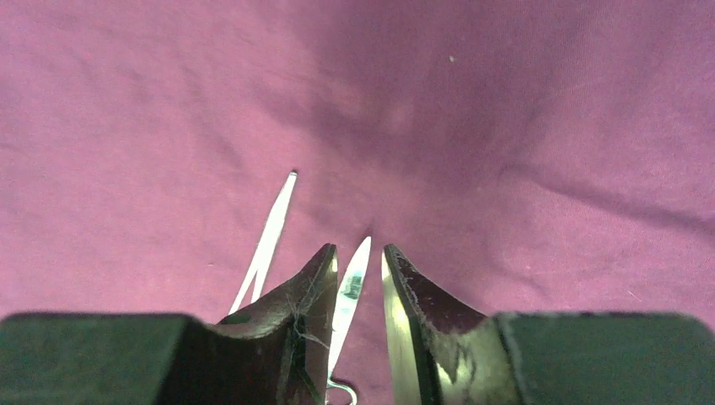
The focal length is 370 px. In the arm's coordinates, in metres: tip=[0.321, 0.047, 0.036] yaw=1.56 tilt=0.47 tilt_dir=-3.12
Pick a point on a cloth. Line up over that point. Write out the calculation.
Cloth: pixel (490, 128)
Spot straight below the gripper: (360, 217)
Error right in the image ≈ 0.058 m
Error up in the image ≈ 0.044 m
Image right, in the arm's axes = (cos(yaw), sin(yaw)) = (cos(1.56), sin(1.56)) = (0.011, 1.000)
Image up, in the arm's axes = (-sin(yaw), cos(yaw)) = (-1.000, 0.011)
Move = error right × image right + error up × image up = 0.058 × (0.011, 1.000) + 0.044 × (-1.000, 0.011) = (-0.043, 0.058) m
Target = tip + move = (0.321, 0.047) + (-0.043, 0.058) = (0.278, 0.105) m
Distance to move = √((-0.043)² + 0.058²) = 0.072 m
Lined up already (within 0.02 m)? 0.072 ≥ 0.02, so no
